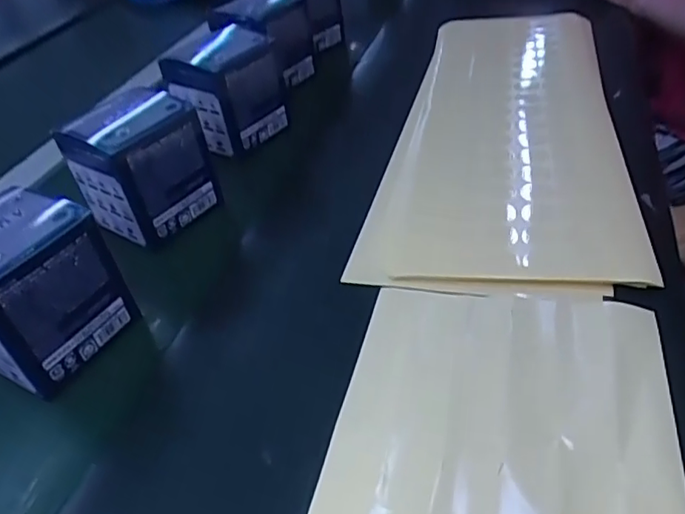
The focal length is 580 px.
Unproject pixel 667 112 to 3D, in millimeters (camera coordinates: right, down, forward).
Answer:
(461, -204, 816)

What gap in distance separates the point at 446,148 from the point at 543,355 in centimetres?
75.0

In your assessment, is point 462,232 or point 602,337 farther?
point 462,232

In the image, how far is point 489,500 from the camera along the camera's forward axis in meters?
0.266

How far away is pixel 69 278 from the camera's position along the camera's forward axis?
13.47 inches

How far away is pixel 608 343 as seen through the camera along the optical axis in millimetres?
350

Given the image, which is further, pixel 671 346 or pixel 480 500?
pixel 671 346

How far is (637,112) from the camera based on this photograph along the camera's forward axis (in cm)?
79.1

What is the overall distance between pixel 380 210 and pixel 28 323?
36.19 inches

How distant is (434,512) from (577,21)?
63.4 centimetres

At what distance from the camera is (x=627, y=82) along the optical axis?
76.4 centimetres

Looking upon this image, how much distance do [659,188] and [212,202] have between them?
654 millimetres

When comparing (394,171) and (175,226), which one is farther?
(394,171)

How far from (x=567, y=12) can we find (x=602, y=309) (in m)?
0.468

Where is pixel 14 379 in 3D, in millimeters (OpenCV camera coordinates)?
(-196, 73, 345)

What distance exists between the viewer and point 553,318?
35.7cm

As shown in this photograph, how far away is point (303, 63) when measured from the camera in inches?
26.05

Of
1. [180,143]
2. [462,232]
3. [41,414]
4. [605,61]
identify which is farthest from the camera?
[462,232]

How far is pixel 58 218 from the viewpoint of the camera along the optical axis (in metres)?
0.339

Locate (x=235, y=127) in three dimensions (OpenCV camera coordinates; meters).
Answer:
(-0.099, -0.120, 0.533)

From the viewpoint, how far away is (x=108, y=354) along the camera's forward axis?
386mm

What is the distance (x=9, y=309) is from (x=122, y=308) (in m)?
0.076

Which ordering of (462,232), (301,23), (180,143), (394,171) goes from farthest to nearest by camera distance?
(462,232)
(394,171)
(301,23)
(180,143)
